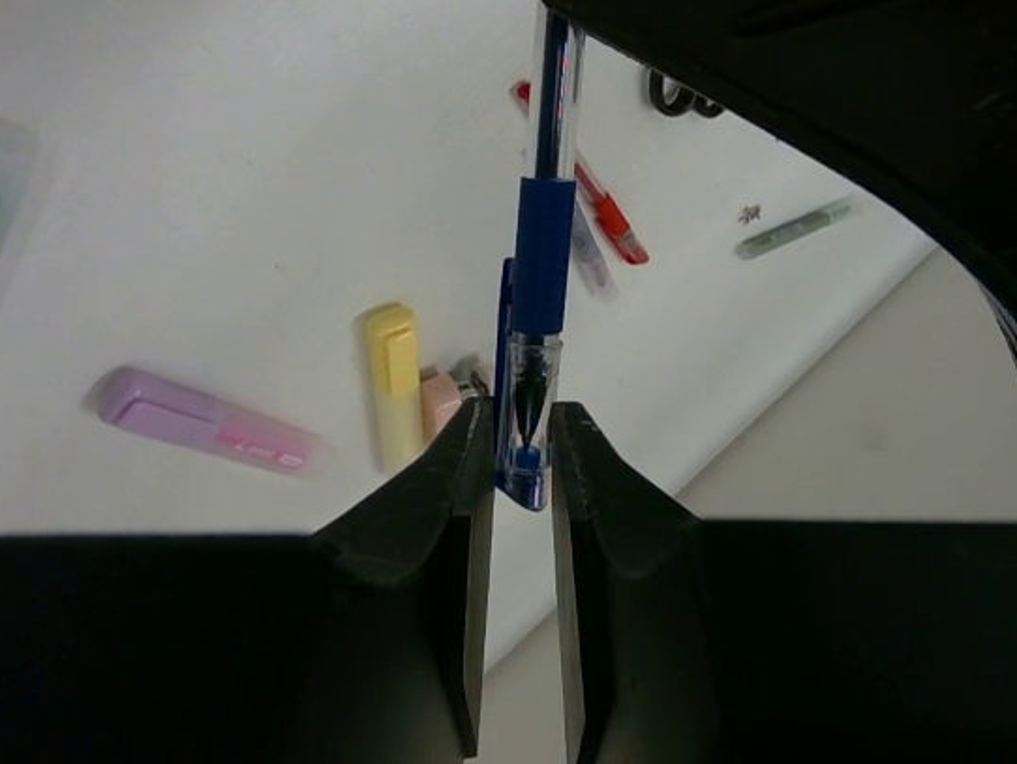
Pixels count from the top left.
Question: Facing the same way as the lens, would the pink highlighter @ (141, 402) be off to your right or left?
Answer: left

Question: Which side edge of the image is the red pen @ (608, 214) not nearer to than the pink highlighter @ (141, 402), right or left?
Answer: left

